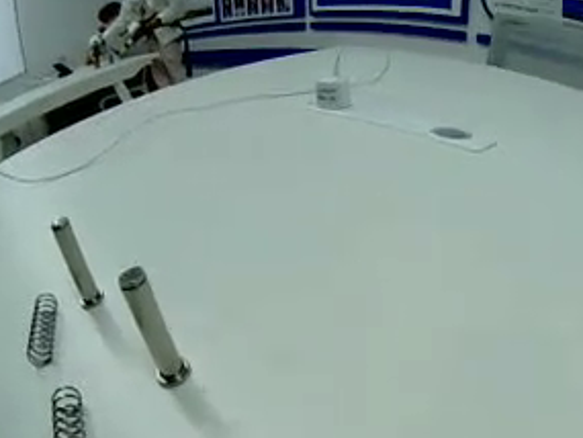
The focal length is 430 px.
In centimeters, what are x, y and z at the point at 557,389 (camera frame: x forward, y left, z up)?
(15.1, -11.6, -7.0)

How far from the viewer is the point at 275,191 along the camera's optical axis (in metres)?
0.346

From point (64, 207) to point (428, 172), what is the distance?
0.349m

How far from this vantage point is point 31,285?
0.283 meters

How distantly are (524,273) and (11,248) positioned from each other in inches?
16.57

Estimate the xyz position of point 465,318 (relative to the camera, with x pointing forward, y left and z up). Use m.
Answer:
(0.198, -0.086, -0.048)

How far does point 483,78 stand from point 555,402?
0.768 meters

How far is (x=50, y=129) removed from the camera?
128.06 inches

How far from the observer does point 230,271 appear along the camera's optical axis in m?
0.256

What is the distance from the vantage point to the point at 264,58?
3.473 meters

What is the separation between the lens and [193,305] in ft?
0.761

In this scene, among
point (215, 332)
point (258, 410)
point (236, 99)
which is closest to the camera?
point (258, 410)

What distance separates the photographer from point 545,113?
558 mm

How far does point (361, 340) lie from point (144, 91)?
8.565 ft

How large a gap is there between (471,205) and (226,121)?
1.169 feet

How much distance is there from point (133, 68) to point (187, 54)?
0.562 meters

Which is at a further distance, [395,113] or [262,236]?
[395,113]

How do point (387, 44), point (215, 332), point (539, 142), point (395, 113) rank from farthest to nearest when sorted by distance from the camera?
point (387, 44) → point (395, 113) → point (539, 142) → point (215, 332)

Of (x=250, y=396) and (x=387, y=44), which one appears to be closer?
(x=250, y=396)

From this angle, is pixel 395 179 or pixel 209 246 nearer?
pixel 209 246

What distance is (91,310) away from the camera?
0.797 feet

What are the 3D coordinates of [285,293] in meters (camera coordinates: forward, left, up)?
(0.230, 0.003, -0.040)

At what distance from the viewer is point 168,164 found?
442 mm
